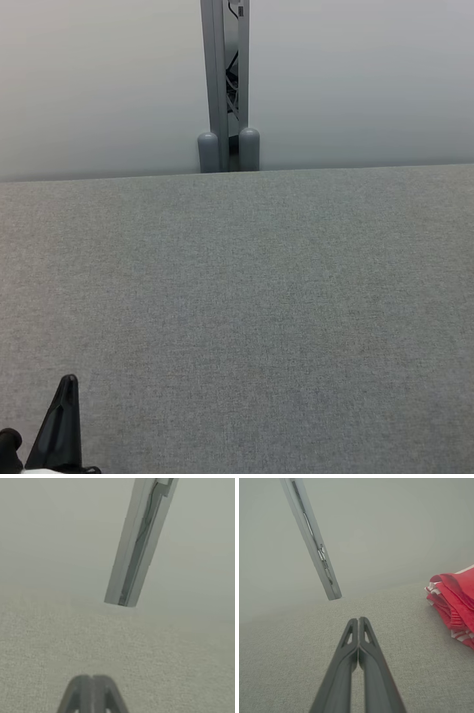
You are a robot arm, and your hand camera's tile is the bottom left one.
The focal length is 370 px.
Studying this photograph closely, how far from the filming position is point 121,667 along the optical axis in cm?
32.3

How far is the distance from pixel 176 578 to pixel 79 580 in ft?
0.66

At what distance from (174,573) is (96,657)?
483 mm

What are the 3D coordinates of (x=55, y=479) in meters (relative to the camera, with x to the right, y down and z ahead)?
(-0.109, -0.201, 0.680)

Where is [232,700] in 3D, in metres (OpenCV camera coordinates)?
(0.102, 0.093, 0.319)

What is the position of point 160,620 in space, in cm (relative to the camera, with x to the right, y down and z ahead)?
(5.3, 3.1, 45.5)

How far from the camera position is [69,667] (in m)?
0.30

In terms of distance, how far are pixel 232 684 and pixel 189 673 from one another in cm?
4.2

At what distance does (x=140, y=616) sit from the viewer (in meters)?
0.45

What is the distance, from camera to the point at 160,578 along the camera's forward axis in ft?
2.58

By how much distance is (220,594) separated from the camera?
80.5 centimetres

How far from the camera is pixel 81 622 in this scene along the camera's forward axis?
394mm

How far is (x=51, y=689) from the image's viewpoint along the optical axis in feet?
0.89

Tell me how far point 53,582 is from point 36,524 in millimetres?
116

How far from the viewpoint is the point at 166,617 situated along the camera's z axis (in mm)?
471

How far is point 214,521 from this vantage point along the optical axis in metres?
0.74

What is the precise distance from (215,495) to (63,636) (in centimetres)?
48.8

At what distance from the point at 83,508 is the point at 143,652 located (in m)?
0.41
